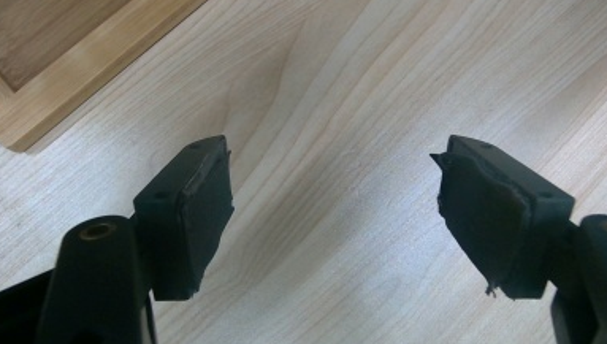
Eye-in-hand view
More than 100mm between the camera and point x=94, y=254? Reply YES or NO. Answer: NO.
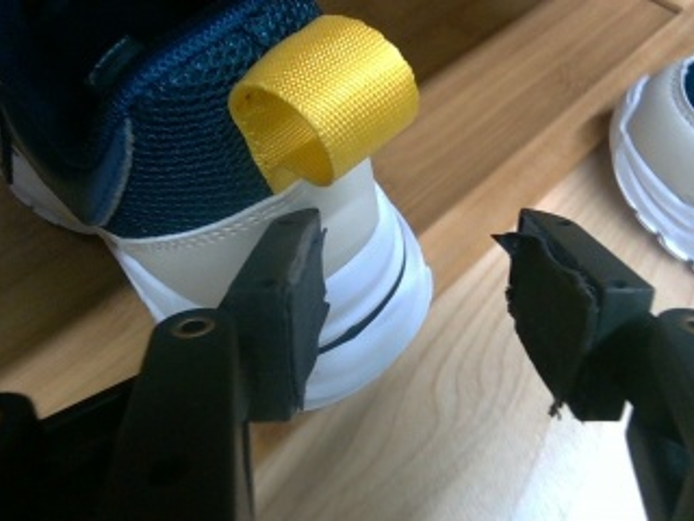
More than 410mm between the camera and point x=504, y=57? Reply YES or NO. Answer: NO.
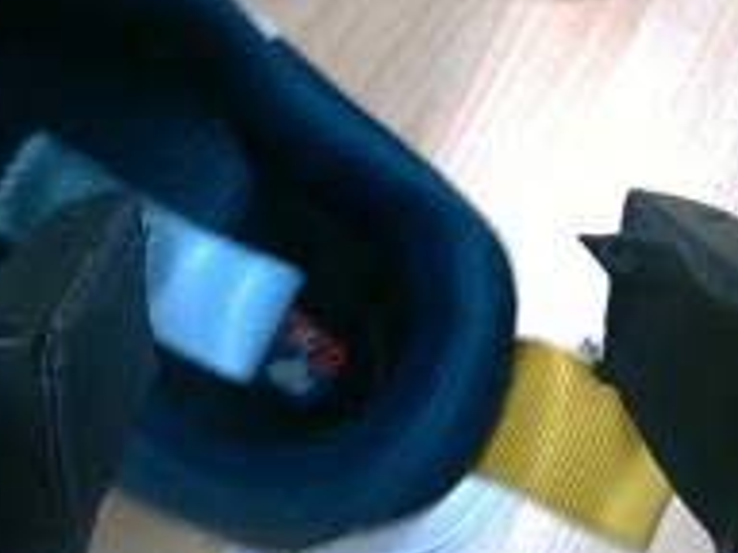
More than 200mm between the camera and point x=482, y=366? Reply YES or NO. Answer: NO.
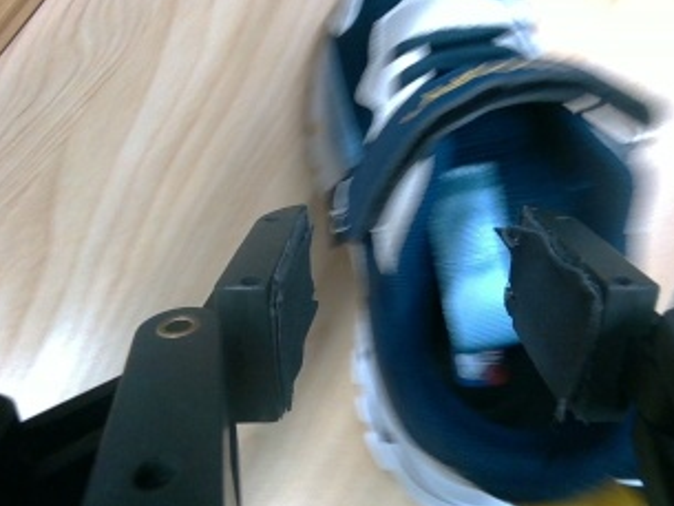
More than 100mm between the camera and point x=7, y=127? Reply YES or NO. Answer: YES.
